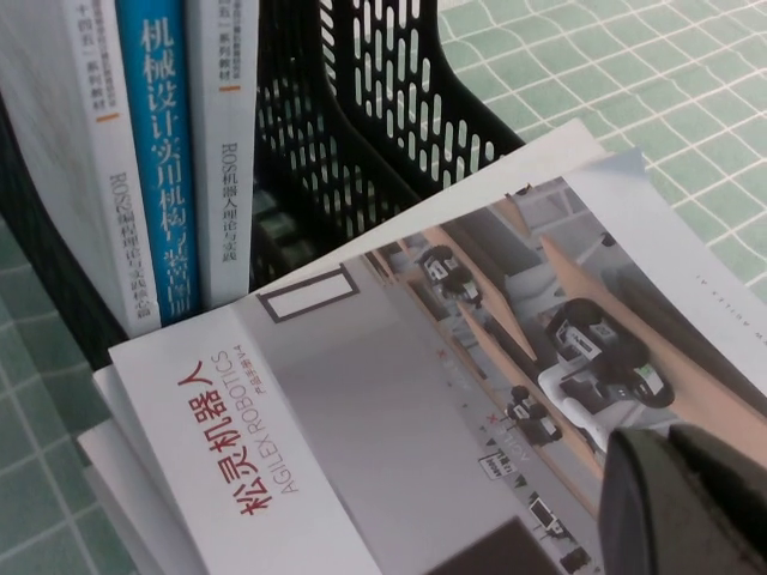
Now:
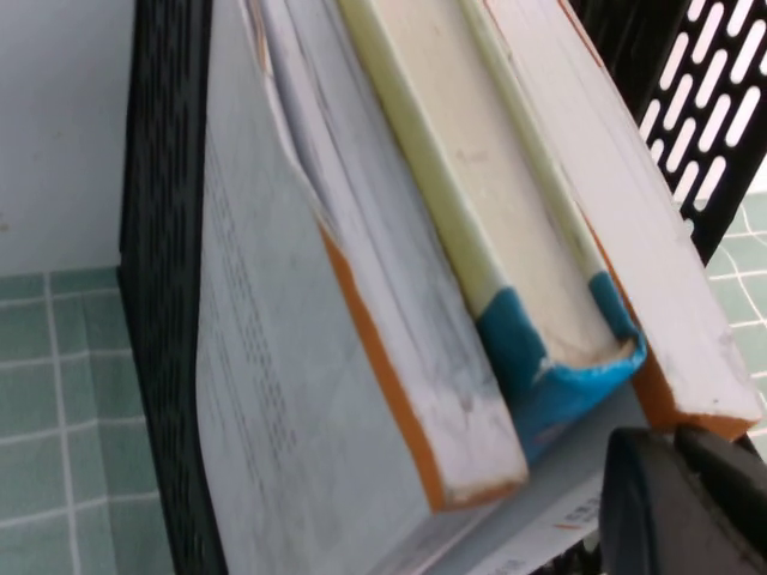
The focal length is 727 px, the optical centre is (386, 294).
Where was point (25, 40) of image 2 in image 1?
out of view
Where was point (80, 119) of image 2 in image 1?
out of view
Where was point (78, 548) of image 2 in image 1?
[0, 364]
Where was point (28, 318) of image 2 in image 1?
out of view
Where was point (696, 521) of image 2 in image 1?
on the gripper
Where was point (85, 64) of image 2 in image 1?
out of view
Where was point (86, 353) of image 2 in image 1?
out of view
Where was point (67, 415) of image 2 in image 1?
out of view
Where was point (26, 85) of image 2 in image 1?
out of view
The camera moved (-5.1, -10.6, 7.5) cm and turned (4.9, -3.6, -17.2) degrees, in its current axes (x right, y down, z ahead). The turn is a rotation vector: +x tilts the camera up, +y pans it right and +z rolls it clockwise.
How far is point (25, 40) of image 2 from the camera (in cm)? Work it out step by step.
Same point in image 1: out of view, so can't triangulate
Depth by eye ≈ 28.9 cm
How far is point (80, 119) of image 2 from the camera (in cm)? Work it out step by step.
Same point in image 1: out of view, so can't triangulate
Depth by eye ≈ 33.5 cm
